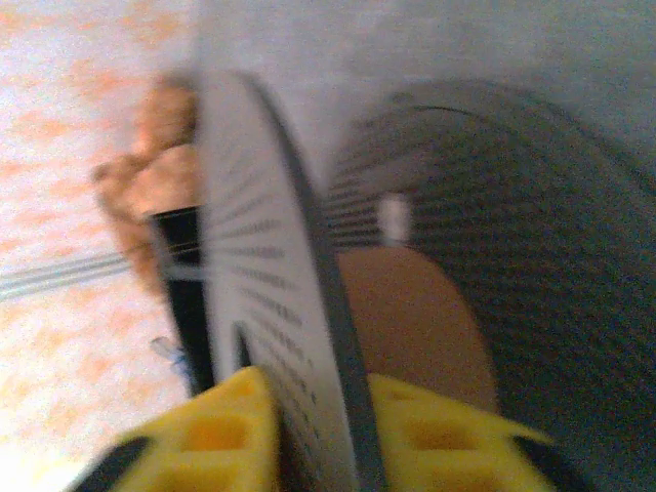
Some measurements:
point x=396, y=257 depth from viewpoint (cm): 14.6
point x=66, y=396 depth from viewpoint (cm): 72.6
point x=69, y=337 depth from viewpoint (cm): 76.0
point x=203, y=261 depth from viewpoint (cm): 27.5
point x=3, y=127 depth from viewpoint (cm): 42.7
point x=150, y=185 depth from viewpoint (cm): 40.5
